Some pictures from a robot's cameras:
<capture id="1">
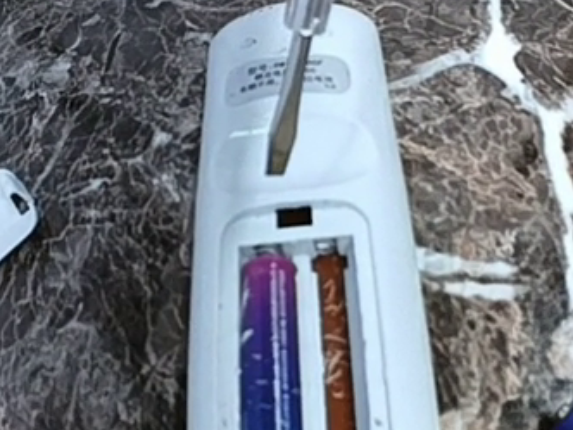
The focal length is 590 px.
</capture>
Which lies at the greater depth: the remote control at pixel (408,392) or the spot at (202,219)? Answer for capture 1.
The spot at (202,219)

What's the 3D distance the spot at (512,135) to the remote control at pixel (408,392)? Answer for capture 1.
7.5 cm

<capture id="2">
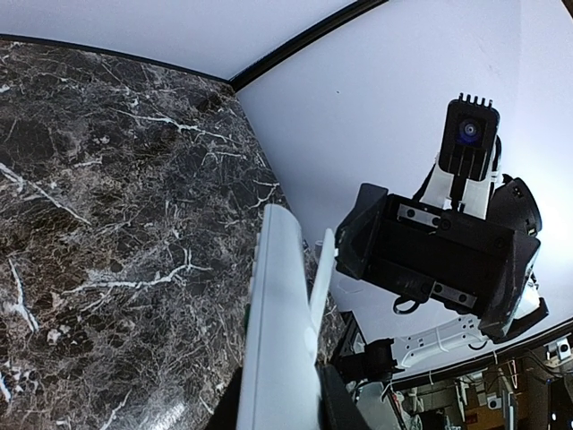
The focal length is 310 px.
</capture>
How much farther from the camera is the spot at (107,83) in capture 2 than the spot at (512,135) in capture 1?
25.3 cm

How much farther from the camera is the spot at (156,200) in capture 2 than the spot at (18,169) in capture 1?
25.0 cm

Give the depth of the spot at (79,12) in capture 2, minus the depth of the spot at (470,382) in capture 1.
20.7 cm

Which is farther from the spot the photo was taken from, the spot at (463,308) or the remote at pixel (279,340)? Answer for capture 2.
The spot at (463,308)

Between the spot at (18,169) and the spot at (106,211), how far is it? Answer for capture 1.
3.6 cm

